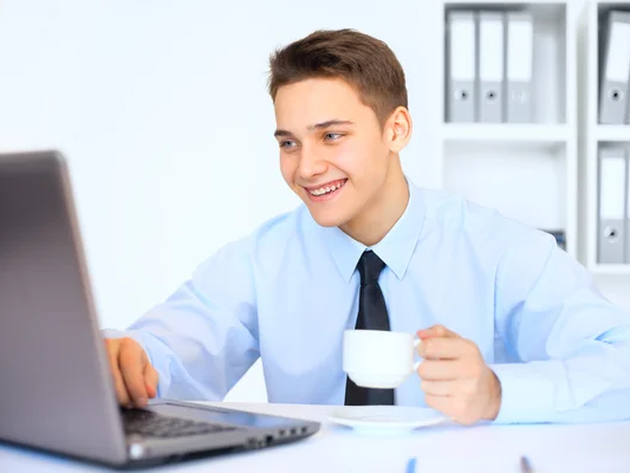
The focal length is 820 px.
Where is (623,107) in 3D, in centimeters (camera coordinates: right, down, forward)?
(99, -41, 260)

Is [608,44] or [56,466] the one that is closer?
[56,466]

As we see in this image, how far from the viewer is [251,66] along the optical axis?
3.03m

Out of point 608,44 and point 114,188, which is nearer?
point 608,44

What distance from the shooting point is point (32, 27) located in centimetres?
314

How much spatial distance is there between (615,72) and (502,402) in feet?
6.16

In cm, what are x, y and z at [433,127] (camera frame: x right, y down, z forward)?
(39, -36, 271)

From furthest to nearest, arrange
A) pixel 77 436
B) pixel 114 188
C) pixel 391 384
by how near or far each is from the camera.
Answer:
pixel 114 188 > pixel 391 384 > pixel 77 436

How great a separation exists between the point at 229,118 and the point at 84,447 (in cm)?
243

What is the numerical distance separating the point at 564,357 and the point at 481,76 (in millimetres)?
1500

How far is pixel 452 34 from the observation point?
2.58 m

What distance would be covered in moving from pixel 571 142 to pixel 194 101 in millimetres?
1361

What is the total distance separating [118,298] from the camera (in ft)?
10.0

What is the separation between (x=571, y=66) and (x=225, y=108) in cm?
123

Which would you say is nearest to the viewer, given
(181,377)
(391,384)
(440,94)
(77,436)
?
(77,436)

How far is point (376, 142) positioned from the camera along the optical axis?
1671 mm

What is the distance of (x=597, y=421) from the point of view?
105 cm

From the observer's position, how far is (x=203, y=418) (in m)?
0.91

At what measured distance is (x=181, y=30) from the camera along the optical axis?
3.06m

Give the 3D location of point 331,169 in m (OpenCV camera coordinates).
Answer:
(0.03, -0.13, 1.60)

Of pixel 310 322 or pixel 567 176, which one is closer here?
pixel 310 322

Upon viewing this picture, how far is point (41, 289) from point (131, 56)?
2593 millimetres

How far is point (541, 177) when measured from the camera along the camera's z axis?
284 cm
